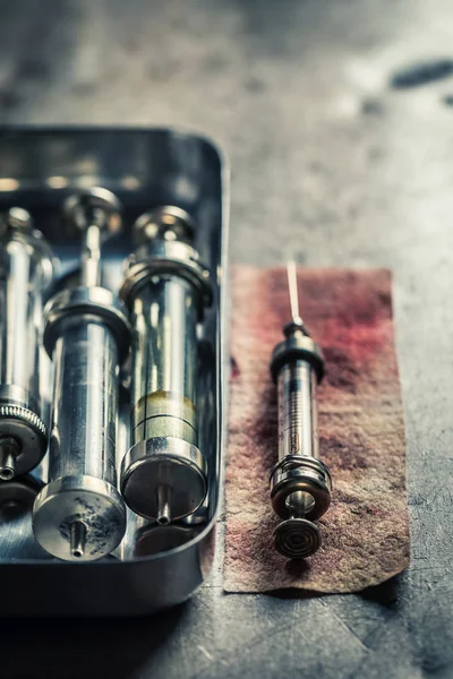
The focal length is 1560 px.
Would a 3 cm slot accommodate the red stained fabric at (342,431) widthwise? No.
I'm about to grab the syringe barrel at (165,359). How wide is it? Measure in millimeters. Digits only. 16
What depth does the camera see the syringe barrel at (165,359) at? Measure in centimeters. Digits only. 40.0
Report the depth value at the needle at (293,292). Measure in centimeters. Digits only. 45.7
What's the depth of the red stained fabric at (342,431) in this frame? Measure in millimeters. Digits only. 414
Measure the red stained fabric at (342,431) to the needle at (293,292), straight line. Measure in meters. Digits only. 0.058
